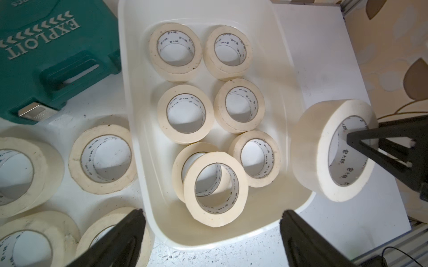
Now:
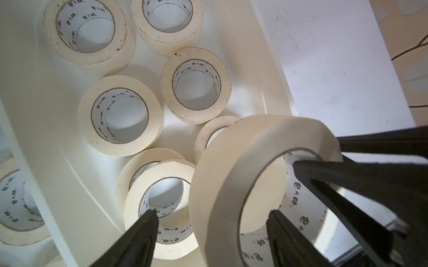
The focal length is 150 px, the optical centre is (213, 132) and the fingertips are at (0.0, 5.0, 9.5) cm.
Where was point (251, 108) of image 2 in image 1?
[274, 130]
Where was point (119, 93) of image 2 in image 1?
[185, 97]
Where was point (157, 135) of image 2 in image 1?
[207, 133]
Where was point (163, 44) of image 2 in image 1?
[223, 72]
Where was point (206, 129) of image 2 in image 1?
[244, 137]
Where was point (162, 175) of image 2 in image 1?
[215, 160]
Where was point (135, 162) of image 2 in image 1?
[191, 148]
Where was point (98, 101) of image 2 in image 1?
[172, 99]
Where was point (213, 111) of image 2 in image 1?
[250, 125]
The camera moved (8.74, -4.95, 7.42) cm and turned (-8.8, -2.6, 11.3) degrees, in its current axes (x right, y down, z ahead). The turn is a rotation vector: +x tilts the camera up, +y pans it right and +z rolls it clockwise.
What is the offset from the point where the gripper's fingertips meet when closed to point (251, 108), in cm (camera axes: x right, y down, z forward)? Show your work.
In image 1: (274, 130)
Lens distortion: small
Corrected for the turn = (274, 130) rotated by (8.8, 2.6, -11.3) degrees = (279, 93)
Shift in x = 279 - 251 = 28 px
Pixels from centre = 279 - 213 = 66 px
Depth = (focal length · move right - pixels from centre · move ahead) / shift = (150 · 8.74 - 66 · 7.42) / 28 = (1311 - 489.72) / 28 = 821.28 / 28 = 29.3 cm
Right of the camera ≈ 7.5 cm
Down from the camera ≈ -4.5 cm
From the fingertips = (right, down, depth) - fingertips = (7.5, -4.5, 29.3) - (0.0, 5.0, 9.5) = (7.5, -9.5, 19.8) cm
If I closed now, would that point be between the fingertips? no
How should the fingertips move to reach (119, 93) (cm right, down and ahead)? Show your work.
In image 1: (185, 97)
Lens distortion: small
Corrected for the turn = (185, 97) rotated by (8.8, 2.6, -11.3) degrees = (182, 78)
Shift in x = 182 - 119 = 63 px
Pixels from centre = 182 - 213 = -31 px
Depth = (focal length · move right - pixels from centre · move ahead) / shift = (150 · 8.74 - (-31) · 7.42) / 63 = (1311 - (-230.02)) / 63 = 1541.02 / 63 = 24.5 cm
Right of the camera ≈ -15.4 cm
Down from the camera ≈ -6.0 cm
From the fingertips = (right, down, depth) - fingertips = (-15.4, -6.0, 24.5) - (0.0, 5.0, 9.5) = (-15.4, -11.0, 15.0) cm
If I closed now, would that point be between the fingertips? no
